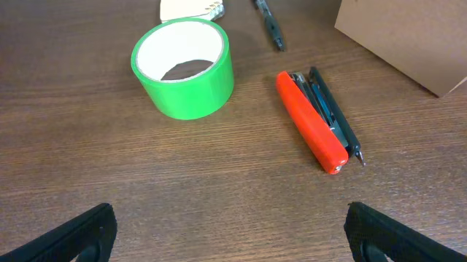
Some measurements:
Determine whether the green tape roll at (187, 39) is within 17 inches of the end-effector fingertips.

Yep.

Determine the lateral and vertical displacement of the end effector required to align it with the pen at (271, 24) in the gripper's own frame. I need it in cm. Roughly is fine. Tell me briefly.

Go 4 centimeters to the right and 6 centimeters up.

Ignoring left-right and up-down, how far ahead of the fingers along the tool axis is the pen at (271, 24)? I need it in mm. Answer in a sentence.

The approach-axis offset between the TCP and the pen at (271, 24) is 239 millimeters.

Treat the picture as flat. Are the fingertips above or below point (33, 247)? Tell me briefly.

In the picture, the fingertips are above point (33, 247).

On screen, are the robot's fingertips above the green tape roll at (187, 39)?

Nope.

